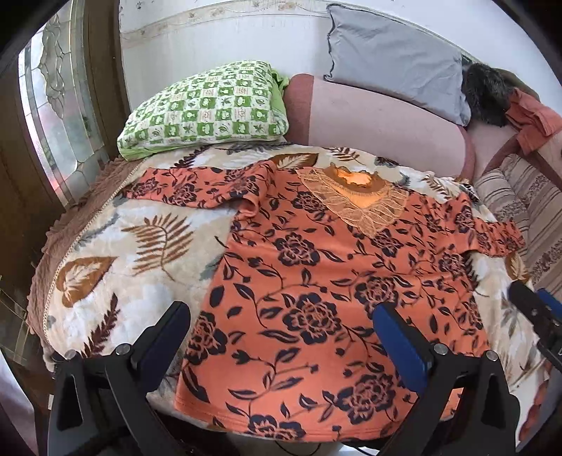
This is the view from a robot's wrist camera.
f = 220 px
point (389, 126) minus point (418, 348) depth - 502 mm
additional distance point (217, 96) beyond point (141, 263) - 169 mm
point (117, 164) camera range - 497 mm
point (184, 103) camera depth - 457 mm
